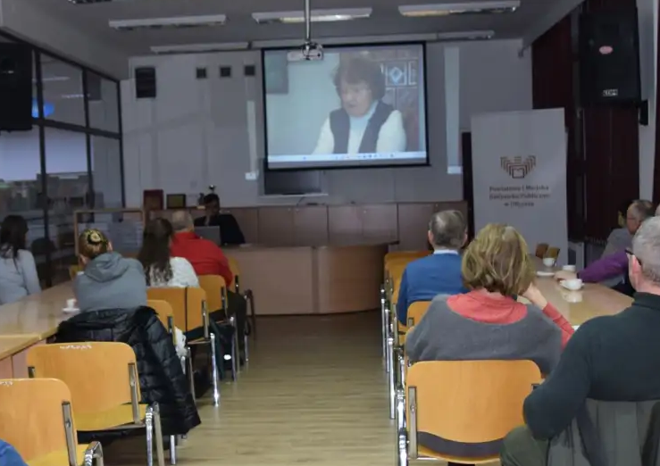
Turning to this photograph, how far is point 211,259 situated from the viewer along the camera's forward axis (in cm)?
689

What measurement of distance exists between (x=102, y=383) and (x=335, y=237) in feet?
27.5

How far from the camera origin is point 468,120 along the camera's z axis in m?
12.7

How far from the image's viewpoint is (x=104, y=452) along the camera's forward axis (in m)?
5.23

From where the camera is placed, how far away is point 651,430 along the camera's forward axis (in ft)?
7.51

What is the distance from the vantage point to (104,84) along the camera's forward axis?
12648 millimetres

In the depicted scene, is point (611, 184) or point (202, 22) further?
point (202, 22)

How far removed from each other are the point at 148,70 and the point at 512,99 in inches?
201

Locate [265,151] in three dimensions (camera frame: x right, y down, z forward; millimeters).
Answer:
(-860, -1085, 12314)

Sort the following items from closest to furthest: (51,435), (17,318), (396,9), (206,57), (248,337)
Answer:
(51,435) → (17,318) → (248,337) → (396,9) → (206,57)

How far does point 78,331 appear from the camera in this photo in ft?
14.5

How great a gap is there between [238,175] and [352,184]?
5.33 feet

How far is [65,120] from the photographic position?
35.5 ft

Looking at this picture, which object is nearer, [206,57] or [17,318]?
[17,318]

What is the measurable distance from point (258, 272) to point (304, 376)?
10.6 ft

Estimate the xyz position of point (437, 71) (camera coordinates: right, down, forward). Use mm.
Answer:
(1467, -2207, 12730)

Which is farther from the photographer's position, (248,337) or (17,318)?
(248,337)

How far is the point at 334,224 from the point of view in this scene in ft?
40.0

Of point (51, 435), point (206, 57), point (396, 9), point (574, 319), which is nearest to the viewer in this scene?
point (51, 435)

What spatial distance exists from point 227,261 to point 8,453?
465cm

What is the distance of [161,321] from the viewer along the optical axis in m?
4.73

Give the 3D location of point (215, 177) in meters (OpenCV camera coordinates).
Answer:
(-1.62, -0.79, 13.09)

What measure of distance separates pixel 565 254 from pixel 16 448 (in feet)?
25.4
